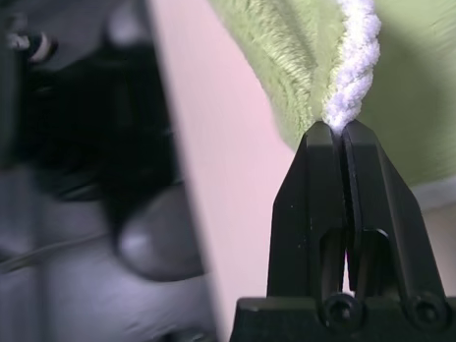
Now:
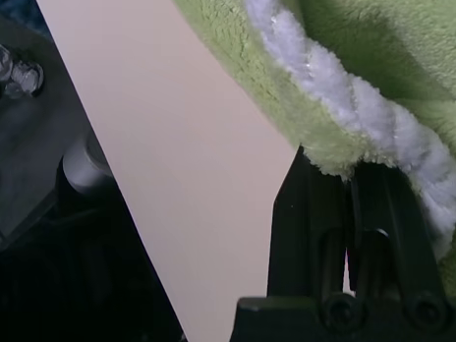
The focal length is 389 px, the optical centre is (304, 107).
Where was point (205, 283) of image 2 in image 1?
[189, 91]
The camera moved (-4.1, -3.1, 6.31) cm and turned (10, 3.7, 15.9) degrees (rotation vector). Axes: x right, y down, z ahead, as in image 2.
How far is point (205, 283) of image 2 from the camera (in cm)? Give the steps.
Match in image 1: (189, 91)
Lens distortion: small
With the camera's turn undone = (189, 91) rotated by (-10, -3.7, -15.9) degrees = (169, 196)
Shift in y = 196 - 283 = -87 px
Pixels from centre = 196 - 107 = 89 px
Depth = (focal length * move down - pixels from centre * move ahead) / shift = (389 * (-3.1) - 89 * 6.31) / (-87) = (-1205.9 - 561.59) / (-87) = -1767.49 / (-87) = 20.3 cm
